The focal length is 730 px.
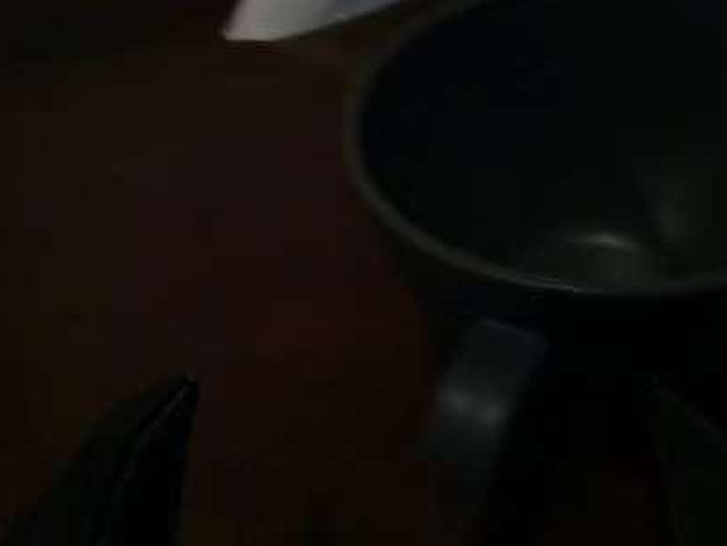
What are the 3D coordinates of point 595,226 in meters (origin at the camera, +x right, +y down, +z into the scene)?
(0.048, -0.009, 0.155)

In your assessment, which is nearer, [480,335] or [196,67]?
[480,335]

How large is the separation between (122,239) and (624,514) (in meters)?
0.162

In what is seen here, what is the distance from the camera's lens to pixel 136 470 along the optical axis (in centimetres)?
7.9

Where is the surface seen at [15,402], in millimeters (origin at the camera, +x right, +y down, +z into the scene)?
(-90, 34, 187)

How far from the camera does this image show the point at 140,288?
0.683ft

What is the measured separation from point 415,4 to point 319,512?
210 millimetres

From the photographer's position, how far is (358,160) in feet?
0.452

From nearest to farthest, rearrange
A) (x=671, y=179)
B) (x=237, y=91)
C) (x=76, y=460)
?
1. (x=76, y=460)
2. (x=671, y=179)
3. (x=237, y=91)

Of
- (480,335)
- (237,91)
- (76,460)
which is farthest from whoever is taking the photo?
(237,91)

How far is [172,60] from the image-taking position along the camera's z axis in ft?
0.985

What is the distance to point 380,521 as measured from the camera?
5.71 inches

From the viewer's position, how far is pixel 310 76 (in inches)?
10.69

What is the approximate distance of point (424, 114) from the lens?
0.165 meters

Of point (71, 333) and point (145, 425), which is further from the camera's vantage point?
point (71, 333)

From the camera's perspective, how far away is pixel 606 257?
0.153 metres

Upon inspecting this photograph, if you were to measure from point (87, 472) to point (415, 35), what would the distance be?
4.41 inches

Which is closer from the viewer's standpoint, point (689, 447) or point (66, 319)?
point (689, 447)

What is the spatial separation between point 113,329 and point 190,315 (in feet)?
0.074

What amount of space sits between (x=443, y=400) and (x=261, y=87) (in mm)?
186

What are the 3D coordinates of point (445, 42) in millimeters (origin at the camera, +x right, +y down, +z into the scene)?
(17, -49, 159)

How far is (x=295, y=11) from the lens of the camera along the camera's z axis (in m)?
0.293
